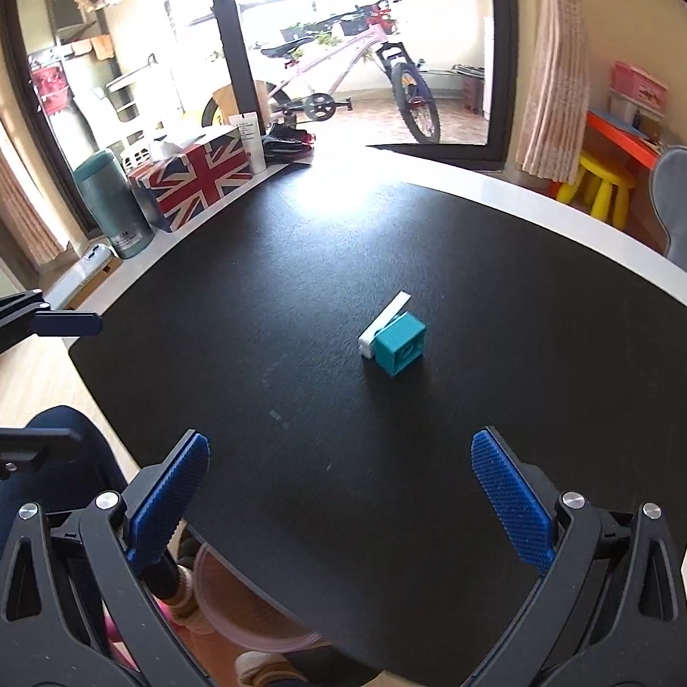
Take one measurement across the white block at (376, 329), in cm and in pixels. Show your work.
True size ≈ 5.9 cm
Edges: (361, 354), (401, 291)
Size in pixels = √((401 - 361)² + (354 - 291)²) = 75 px
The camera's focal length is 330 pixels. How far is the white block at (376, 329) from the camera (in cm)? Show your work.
Depth = focal length × true size / size in pixels = 330 × 5.9 / 75 = 26.0 cm
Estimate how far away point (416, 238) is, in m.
0.323
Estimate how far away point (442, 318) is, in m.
0.258
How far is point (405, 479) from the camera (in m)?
0.189
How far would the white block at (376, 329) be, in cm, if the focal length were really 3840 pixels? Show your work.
Depth = focal length × true size / size in pixels = 3840 × 5.9 / 75 = 302.1 cm
